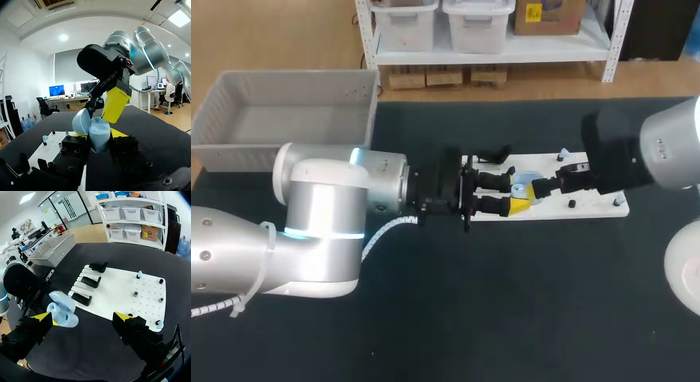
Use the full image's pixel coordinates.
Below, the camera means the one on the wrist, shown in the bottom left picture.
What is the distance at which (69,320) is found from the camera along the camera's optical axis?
100 millimetres

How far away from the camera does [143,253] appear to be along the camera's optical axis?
28.7 centimetres

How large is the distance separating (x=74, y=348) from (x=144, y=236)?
1.814m

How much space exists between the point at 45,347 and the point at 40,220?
5.418 meters

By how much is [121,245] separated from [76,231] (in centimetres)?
334.6

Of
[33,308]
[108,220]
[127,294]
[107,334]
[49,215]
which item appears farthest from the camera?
[49,215]

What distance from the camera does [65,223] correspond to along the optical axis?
319.3 cm

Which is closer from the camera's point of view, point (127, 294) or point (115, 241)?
point (127, 294)

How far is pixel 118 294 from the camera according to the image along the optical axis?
0.223m

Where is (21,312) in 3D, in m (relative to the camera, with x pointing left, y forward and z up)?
(0.363, 0.286, -0.136)

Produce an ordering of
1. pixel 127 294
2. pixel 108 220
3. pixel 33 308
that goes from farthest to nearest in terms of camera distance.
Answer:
1. pixel 108 220
2. pixel 127 294
3. pixel 33 308

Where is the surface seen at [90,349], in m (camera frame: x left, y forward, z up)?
(0.006, 0.166, -0.155)

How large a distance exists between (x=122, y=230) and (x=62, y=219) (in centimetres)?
358.2

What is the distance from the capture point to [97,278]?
0.271m

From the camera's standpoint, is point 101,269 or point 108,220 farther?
point 108,220

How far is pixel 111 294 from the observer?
228 millimetres

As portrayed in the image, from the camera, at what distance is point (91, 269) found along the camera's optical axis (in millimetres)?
298

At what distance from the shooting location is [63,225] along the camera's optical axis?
3302 mm

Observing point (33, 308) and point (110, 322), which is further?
point (110, 322)

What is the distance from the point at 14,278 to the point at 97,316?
0.211 metres

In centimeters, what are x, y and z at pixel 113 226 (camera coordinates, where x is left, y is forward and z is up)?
(-37.9, 128.7, 114.1)

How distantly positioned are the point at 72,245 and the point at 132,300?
0.445 meters

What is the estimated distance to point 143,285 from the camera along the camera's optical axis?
21.5 cm
